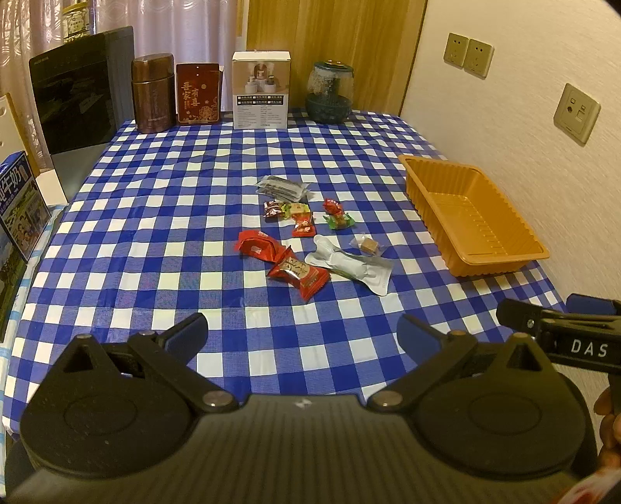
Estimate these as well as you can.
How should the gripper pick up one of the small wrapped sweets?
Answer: Close on it gently from both sides so that the wrapper doesn't tear and the sweet inside isn't crushed.
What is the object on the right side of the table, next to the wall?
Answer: It is an empty orange plastic basket.
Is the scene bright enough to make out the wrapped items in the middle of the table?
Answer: Yes, the scene is well lit and the wrapped items show up clearly.
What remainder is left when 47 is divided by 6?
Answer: The remainder is 5, because 6 times 7 is 42.
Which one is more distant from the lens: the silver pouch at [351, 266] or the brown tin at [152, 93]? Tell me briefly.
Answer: That's the brown tin.
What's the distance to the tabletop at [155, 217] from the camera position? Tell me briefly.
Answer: 42.2 cm or so.
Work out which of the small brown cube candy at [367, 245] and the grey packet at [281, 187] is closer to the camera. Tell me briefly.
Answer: Looks like the small brown cube candy.
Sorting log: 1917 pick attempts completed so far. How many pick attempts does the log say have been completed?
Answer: 1917 pick attempts
